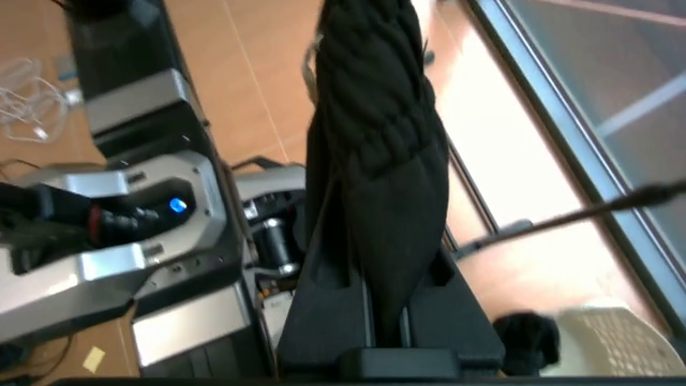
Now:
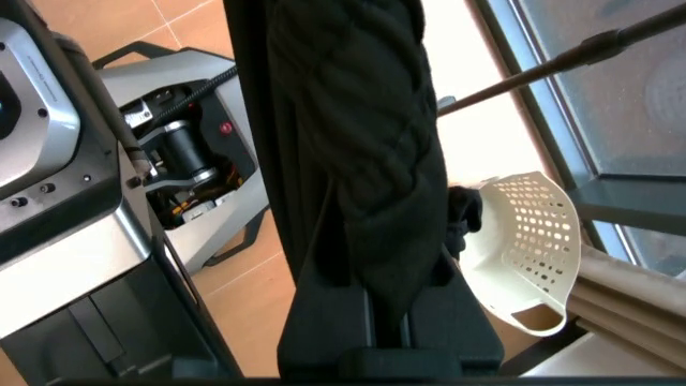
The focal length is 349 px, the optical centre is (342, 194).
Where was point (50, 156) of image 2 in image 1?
[204, 240]
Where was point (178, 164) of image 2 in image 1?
[268, 255]
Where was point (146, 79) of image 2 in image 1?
[257, 185]
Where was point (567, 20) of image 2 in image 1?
[652, 158]
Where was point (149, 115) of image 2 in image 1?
[255, 212]
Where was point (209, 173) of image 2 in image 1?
[293, 267]
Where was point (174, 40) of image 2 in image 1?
[283, 155]
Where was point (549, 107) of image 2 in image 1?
[640, 241]
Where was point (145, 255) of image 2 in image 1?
[248, 323]
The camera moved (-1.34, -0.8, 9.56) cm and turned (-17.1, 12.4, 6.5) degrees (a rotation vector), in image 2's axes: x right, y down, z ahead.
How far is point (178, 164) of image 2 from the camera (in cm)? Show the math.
Same point in image 1: (268, 255)
Lens distortion: small
Corrected for the turn = (268, 255) rotated by (17.1, -12.4, -6.5) degrees = (187, 163)
Parallax in x = 187 − 178 = 9 px, too small to triangulate
Depth by eye ≈ 87.2 cm
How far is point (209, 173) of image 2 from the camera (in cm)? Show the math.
Same point in image 1: (293, 267)
Lens distortion: small
Corrected for the turn = (293, 267) rotated by (17.1, -12.4, -6.5) degrees = (217, 172)
Parallax in x = 217 − 209 = 8 px, too small to triangulate
Depth by eye ≈ 88.0 cm
